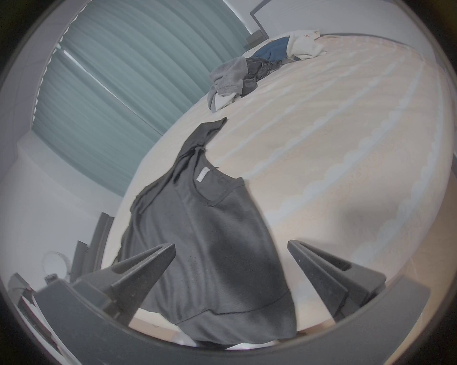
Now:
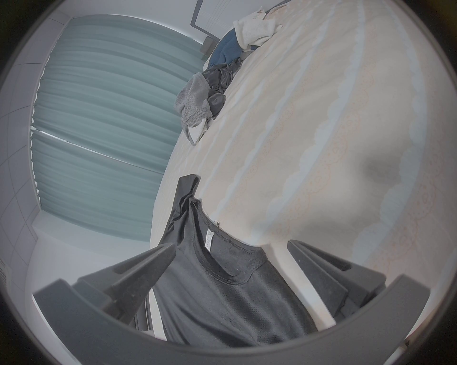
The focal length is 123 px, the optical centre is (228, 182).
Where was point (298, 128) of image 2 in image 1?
[306, 116]
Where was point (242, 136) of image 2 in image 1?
[264, 112]
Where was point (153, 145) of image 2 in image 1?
[164, 104]
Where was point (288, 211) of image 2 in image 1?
[286, 155]
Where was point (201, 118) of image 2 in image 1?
[232, 91]
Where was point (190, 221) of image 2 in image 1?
[194, 163]
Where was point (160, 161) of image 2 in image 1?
[165, 123]
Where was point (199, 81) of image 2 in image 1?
[241, 64]
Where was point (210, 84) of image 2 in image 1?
[248, 69]
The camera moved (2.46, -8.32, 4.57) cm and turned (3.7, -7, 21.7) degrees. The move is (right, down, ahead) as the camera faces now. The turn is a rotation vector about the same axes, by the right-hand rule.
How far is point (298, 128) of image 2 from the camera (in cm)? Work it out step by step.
In image 1: (306, 116)
Lens distortion: too large to triangulate
Estimated depth ~ 11.3 cm
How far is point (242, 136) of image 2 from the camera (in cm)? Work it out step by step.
In image 1: (264, 112)
Lens distortion: too large to triangulate
Estimated depth ~ 19.5 cm
